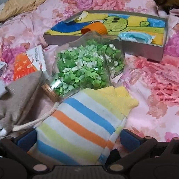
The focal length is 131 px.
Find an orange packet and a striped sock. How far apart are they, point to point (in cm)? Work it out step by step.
Orange packet: at (24, 67), depth ≈ 27.2 cm
Striped sock: at (82, 123), depth ≈ 16.0 cm
Difference in the image plane ≈ 16.2 cm
Depth difference = 27.2 - 16.0 = 11.2 cm
Total distance = √(difference in the image plane² + depth difference²) = √(16.2² + 11.2²) = 19.7 cm
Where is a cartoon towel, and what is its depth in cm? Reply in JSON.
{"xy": [112, 27], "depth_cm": 38.6}
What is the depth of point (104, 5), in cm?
46.7
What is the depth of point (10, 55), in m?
0.371
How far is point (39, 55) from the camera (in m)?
0.292
